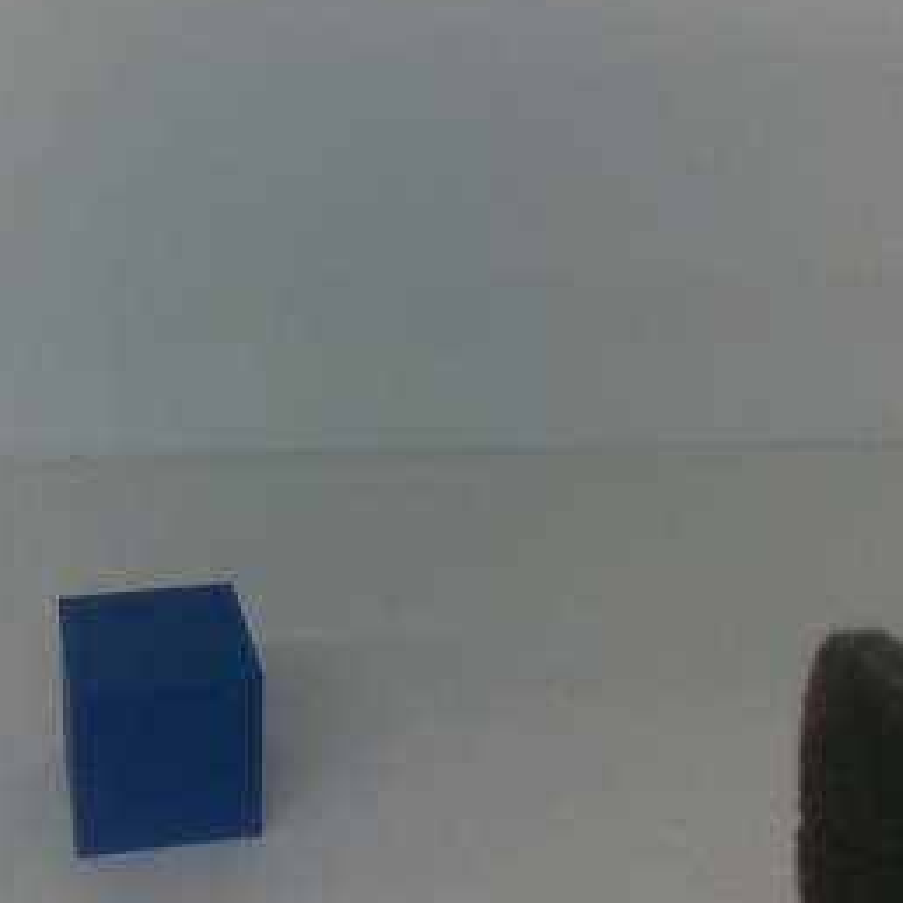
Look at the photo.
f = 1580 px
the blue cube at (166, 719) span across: 5.1cm
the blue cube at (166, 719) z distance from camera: 40.9cm
